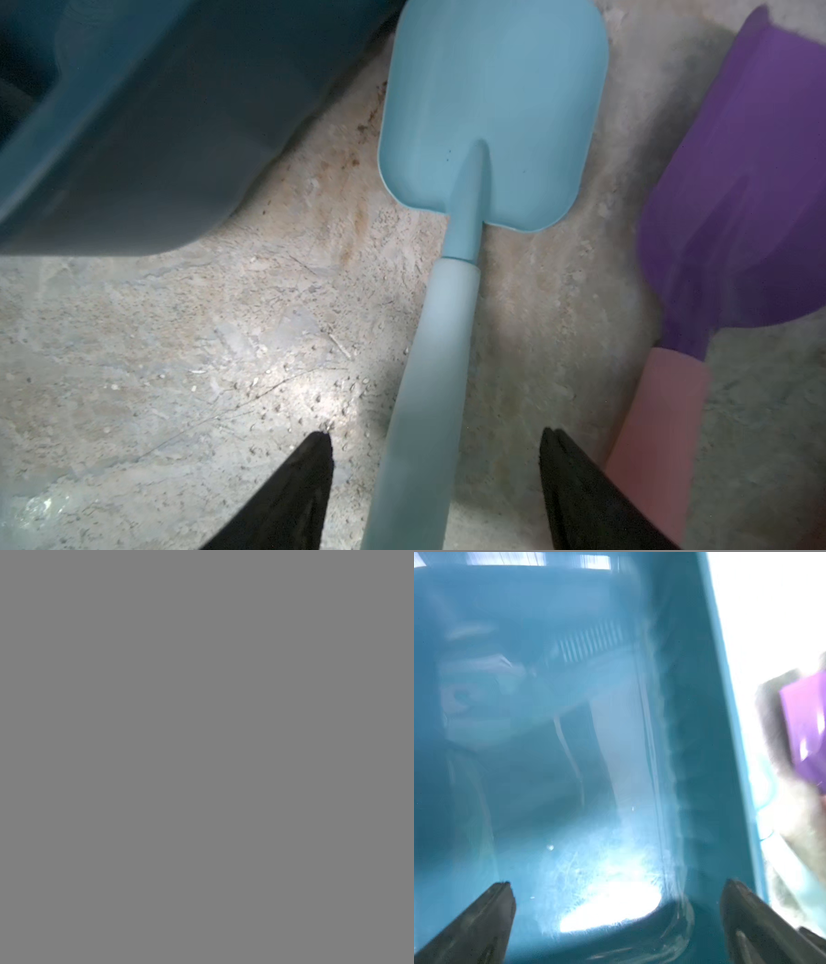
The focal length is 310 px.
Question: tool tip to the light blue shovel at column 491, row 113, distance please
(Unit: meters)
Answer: 0.112

